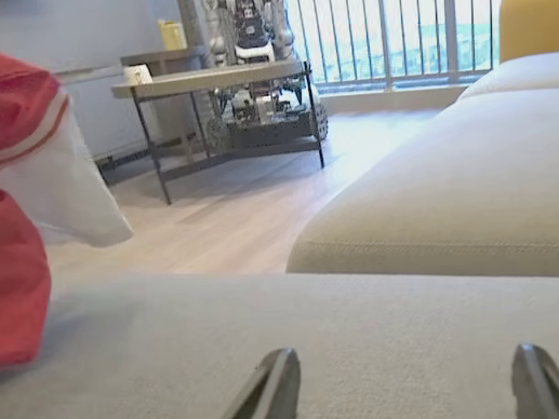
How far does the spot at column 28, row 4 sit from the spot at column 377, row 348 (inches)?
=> 125.1 in.
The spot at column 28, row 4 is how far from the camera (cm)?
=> 306.5 cm.
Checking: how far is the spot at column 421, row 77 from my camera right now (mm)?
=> 4074 mm.
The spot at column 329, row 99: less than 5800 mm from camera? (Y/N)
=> Y.
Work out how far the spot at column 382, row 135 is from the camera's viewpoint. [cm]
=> 317.7 cm.
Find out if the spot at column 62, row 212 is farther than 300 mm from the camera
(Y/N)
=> Y.
